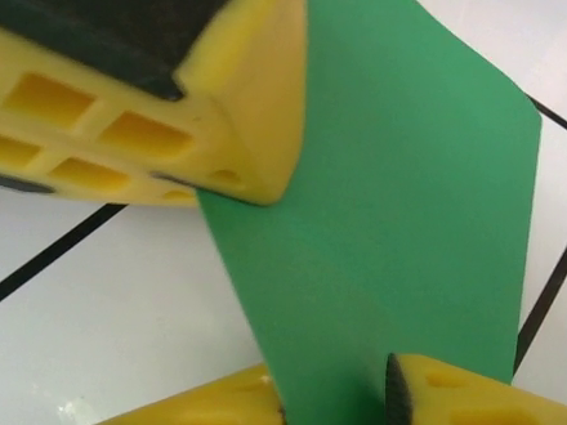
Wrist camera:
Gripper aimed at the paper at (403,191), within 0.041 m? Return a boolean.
True
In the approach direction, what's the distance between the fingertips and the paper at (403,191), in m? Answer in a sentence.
Measured along the approach axis, the fingertips are short of the paper at (403,191) by 0.05 m.
